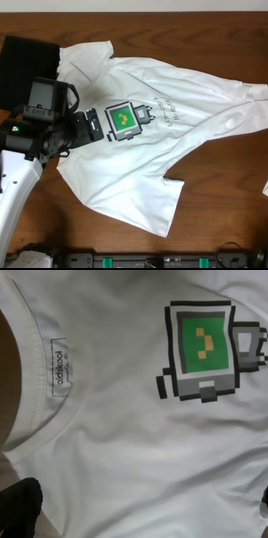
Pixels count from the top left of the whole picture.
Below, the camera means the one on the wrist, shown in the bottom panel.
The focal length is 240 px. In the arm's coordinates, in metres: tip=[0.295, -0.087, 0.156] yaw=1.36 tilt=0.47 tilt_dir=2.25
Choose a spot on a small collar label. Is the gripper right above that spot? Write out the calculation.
Small collar label: pixel (60, 364)
Going straight down, the gripper lands at: (104, 421)
Error right in the picture: about -0.041 m
Error up in the picture: about 0.059 m
Picture right, in the arm's axes = (cos(yaw), sin(yaw)) = (cos(1.36), sin(1.36)) = (0.209, 0.978)
Picture up, in the arm's axes = (-sin(yaw), cos(yaw)) = (-0.978, 0.209)
Move = error right * picture right + error up * picture up = -0.041 * (0.209, 0.978) + 0.059 * (-0.978, 0.209) = (-0.066, -0.028) m
New position = tip + move = (0.295, -0.087) + (-0.066, -0.028) = (0.229, -0.115) m
Distance to move = sqrt((-0.066)^2 + (-0.028)^2) = 0.072 m
Lined up (within 0.02 m)? 0.072 >= 0.02, so no
